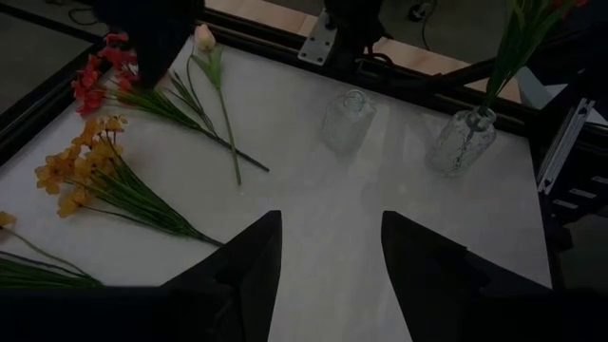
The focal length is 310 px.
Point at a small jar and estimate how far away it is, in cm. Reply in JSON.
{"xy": [351, 110], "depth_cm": 42.7}
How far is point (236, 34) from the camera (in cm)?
58.6
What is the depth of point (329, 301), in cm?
35.3
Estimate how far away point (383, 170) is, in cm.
47.0
